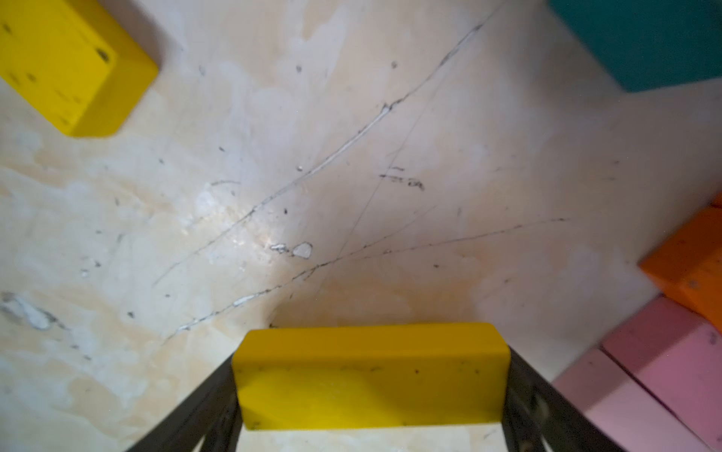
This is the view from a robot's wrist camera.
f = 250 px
What is the depth value of the flat yellow bar? -> 8.3 centimeters
What side-to-side motion aligns the claw with the flat yellow bar? -> Right 0.2 centimeters
